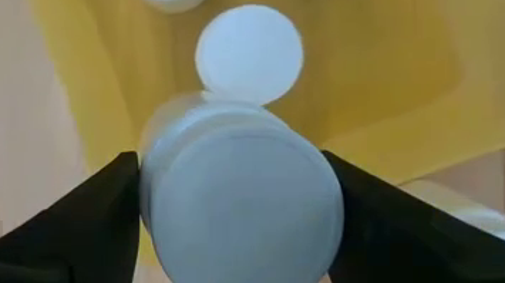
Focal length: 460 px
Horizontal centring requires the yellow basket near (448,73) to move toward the left.
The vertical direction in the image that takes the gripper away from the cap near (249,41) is down.
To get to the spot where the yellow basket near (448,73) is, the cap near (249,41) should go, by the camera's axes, 111mm right, 8mm down and 70mm forward.
